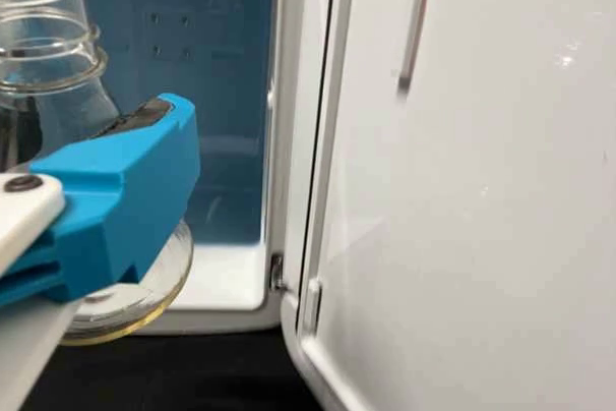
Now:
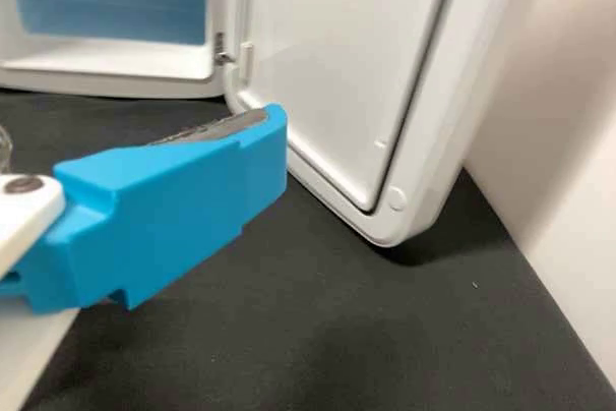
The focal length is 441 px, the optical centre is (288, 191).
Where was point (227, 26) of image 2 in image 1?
[288, 251]
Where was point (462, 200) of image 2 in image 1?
out of view
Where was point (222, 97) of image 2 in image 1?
[277, 328]
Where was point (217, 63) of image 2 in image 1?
[272, 288]
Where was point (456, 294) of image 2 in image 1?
out of view
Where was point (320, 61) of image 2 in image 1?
[450, 372]
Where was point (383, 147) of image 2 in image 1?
out of view
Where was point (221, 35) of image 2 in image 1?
[279, 256]
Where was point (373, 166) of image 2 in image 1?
out of view
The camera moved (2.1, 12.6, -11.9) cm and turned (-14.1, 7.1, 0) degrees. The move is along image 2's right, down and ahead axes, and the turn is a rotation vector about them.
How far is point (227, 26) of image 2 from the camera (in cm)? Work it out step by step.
In image 1: (288, 251)
Lens distortion: small
Without the rotation = (288, 251) rotated by (14.1, -7.1, 0) degrees = (233, 142)
Shift in y = 142 - 26 = 116 px
Pixels from centre = 142 - 191 = -49 px
Depth = (focal length * move down - pixels from centre * move ahead) / shift = (441 * 12.6 - (-49) * (-11.9)) / 116 = (5556.6 - 583.1) / 116 = 4973.5 / 116 = 42.9 cm
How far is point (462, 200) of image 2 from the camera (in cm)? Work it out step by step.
In image 1: out of view, so can't triangulate
Estimated depth: about 41.6 cm
